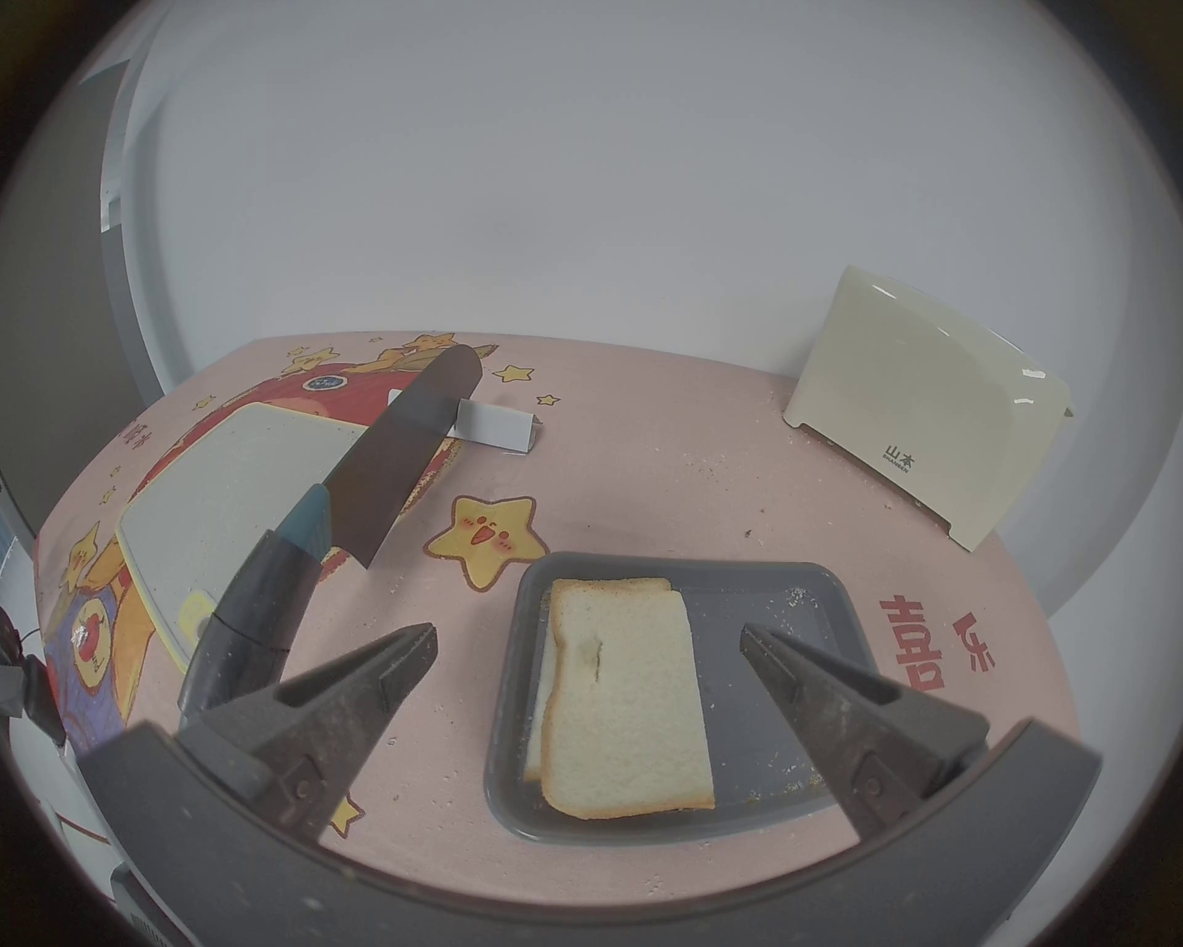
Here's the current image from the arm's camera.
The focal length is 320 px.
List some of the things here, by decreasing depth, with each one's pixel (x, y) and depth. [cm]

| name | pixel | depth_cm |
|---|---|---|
| kitchen knife | [373, 481] | 12.4 |
| white bread slice | [624, 731] | 8.4 |
| white bread slice | [533, 764] | 7.9 |

